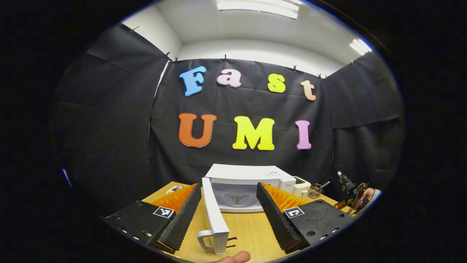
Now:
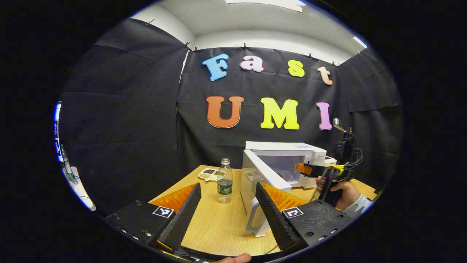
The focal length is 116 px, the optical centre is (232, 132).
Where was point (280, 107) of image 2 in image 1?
[254, 126]
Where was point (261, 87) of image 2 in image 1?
[236, 104]
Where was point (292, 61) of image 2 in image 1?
[273, 74]
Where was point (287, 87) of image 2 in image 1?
[264, 105]
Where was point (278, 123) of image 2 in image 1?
[251, 144]
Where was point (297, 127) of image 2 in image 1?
[272, 147]
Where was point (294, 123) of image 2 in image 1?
[269, 144]
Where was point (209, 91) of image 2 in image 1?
[182, 107]
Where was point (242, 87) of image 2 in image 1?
[216, 103]
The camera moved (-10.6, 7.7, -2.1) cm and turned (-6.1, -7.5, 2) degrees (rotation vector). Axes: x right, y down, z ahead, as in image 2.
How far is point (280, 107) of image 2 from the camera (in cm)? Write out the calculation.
Match in image 1: (254, 126)
Lens distortion: too large to triangulate
Depth by eye ≈ 87.5 cm
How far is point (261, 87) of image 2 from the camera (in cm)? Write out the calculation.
Match in image 1: (236, 104)
Lens distortion: too large to triangulate
Depth by eye ≈ 88.4 cm
